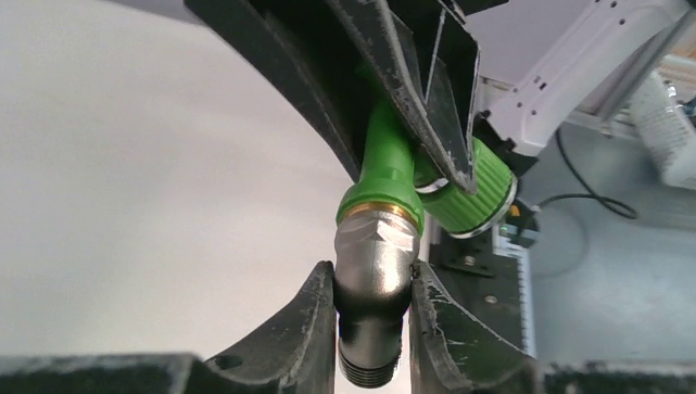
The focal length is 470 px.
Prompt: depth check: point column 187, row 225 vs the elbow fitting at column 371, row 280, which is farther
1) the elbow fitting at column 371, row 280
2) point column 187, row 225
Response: 2) point column 187, row 225

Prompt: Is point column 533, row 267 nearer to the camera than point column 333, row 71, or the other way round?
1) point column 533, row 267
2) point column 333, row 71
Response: 2) point column 333, row 71

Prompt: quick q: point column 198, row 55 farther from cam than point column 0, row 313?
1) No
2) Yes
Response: 2) Yes

